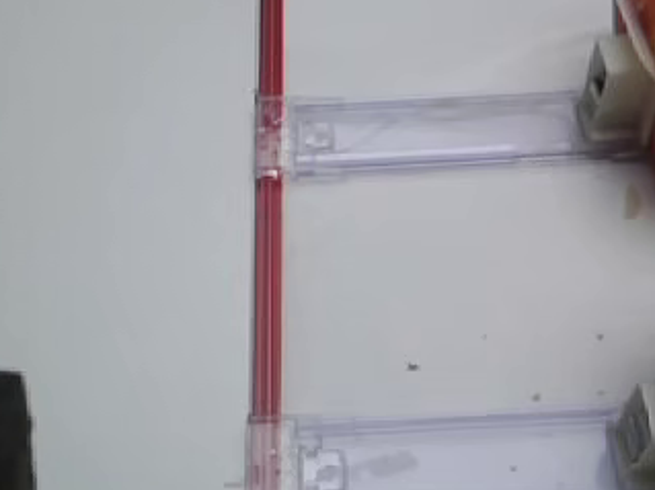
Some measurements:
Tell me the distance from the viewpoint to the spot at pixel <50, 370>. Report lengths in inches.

14 in

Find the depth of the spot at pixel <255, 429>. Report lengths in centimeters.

35 cm

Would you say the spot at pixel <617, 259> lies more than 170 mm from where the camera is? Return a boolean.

True

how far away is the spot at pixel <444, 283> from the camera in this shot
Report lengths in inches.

15 in

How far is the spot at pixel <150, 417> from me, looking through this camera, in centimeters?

35 cm

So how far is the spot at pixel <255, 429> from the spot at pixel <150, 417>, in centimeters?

4 cm

